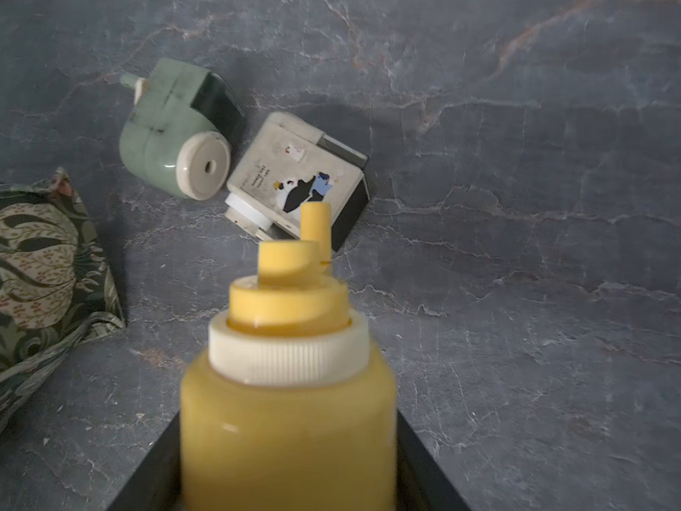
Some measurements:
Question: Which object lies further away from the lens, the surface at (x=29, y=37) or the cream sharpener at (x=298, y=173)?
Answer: the surface at (x=29, y=37)

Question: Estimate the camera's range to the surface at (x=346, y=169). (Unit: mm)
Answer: around 208 mm

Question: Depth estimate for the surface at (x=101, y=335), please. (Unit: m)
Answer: around 0.254 m

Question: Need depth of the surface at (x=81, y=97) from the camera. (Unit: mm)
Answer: around 317 mm

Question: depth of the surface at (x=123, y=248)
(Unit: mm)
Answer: around 271 mm

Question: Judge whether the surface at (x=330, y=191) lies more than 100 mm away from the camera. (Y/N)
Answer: Y

